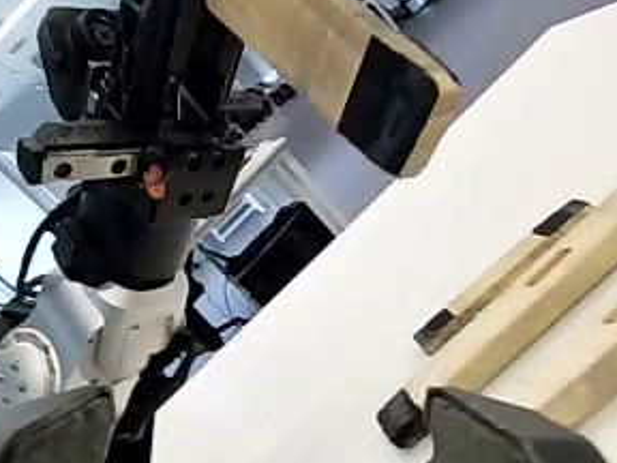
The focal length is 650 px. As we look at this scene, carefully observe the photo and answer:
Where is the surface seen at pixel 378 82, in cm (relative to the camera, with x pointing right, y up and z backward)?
(1.8, 3.7, -18.2)

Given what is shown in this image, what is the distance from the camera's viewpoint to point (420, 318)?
0.478 metres

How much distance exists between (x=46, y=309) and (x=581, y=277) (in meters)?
0.273

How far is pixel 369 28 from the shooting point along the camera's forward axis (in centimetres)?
18.5

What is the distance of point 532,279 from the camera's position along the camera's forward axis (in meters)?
0.368

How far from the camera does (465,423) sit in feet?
0.283

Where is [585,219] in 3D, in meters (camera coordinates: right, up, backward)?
(0.154, 0.005, -0.380)

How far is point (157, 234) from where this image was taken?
0.886 feet

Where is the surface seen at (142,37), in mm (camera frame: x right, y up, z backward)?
(-57, 65, -239)

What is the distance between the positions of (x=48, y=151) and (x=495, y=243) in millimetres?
347

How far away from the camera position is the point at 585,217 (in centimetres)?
38.3

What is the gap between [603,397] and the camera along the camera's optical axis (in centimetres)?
27.3

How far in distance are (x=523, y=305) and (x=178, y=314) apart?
0.182 metres

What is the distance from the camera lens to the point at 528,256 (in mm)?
414

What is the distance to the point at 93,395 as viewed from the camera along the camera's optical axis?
9.2 cm
